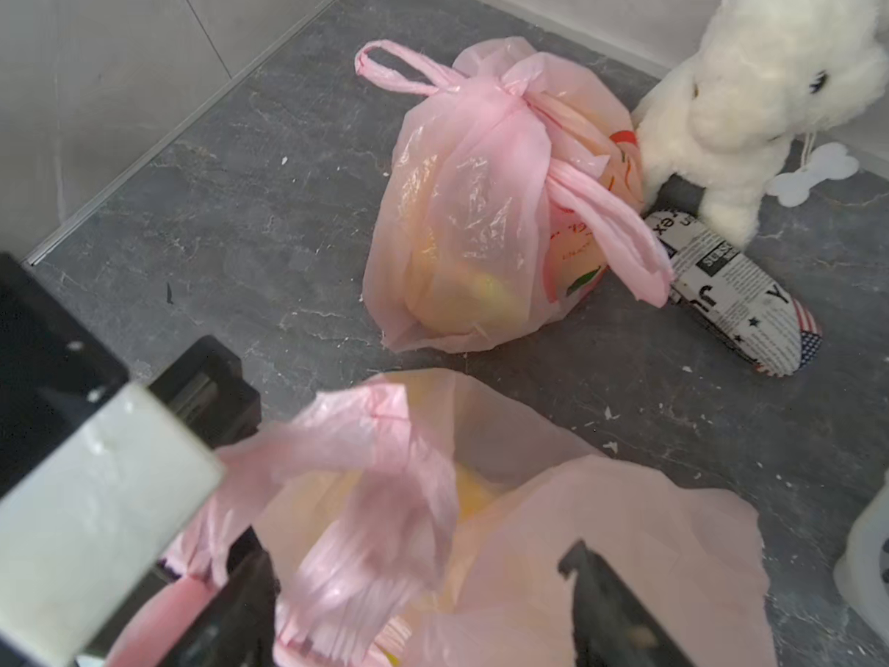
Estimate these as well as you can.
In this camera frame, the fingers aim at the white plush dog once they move up.
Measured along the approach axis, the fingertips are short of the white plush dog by 0.26 meters.
